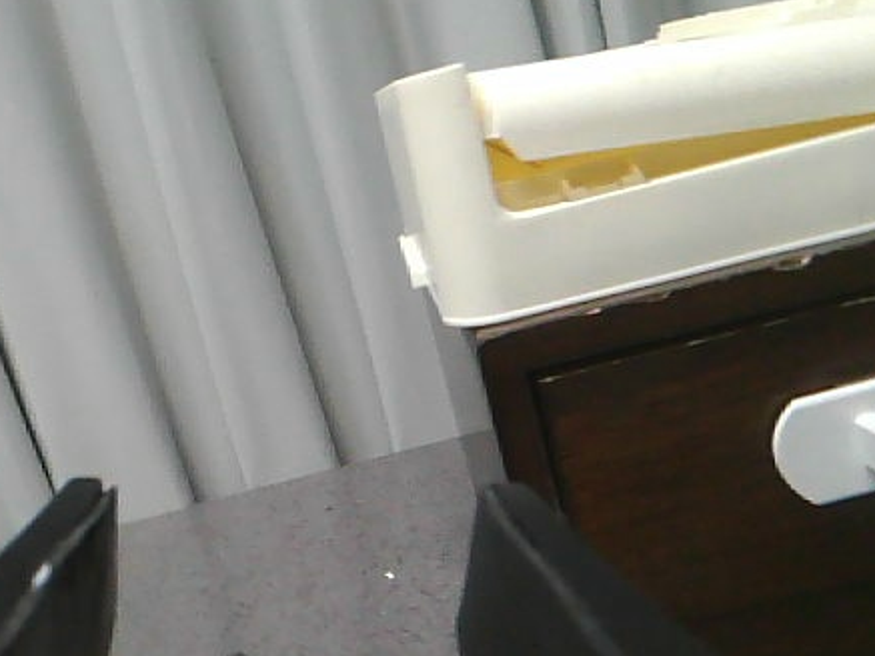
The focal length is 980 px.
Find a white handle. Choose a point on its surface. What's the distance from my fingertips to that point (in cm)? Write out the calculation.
Where the fingertips would meet: pixel (290, 548), depth ≈ 11.6 cm
White handle: pixel (853, 429), depth ≈ 25.9 cm
Ahead = object depth − fingertip depth = 25.9 − 11.6 = 14.3 cm
Right of the fingertips ≈ 14.6 cm
Down from the fingertips ≈ 0.9 cm
Distance = √(ahead² + right² + down²) = √(14.3² + 14.6² + 0.9²) = 20.5 cm
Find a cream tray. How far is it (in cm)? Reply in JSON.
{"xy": [613, 189], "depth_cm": 27.4}
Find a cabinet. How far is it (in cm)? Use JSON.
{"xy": [693, 471], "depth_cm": 27.0}
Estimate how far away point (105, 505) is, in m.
0.106
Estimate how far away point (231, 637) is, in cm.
59.5
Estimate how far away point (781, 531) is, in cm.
27.2
